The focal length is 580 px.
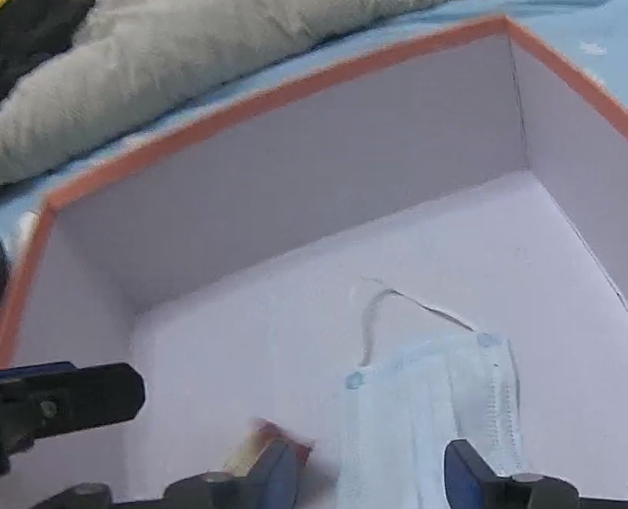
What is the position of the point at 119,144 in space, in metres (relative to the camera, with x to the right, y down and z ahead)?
(-0.207, -0.120, 0.584)

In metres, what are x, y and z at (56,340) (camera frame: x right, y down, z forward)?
(-0.142, 0.044, 0.291)

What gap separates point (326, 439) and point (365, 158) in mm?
169

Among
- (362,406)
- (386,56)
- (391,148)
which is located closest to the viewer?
(362,406)

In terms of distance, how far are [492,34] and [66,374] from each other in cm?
27.9

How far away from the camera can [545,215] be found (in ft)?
1.083

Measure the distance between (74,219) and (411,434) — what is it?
0.236 meters

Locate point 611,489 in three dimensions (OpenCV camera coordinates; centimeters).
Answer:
(12.7, 9.9, 20.9)

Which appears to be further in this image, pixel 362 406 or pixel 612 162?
pixel 362 406

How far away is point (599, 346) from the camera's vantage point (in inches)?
10.15

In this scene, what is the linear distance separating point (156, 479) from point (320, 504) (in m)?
0.102

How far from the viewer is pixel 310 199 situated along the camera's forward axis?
0.363 m

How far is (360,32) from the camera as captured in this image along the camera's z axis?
22.45 inches

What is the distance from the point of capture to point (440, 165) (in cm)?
35.6

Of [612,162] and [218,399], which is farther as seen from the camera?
[218,399]

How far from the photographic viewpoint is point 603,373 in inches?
9.76

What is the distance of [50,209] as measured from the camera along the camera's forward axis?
328 mm

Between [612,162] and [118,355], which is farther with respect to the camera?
[118,355]

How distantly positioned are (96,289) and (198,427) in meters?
0.115

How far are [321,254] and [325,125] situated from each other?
0.284 feet

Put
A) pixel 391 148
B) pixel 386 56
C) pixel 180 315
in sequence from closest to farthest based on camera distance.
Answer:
pixel 386 56
pixel 391 148
pixel 180 315

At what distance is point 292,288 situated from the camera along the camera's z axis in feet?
1.190

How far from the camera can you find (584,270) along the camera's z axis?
292 mm
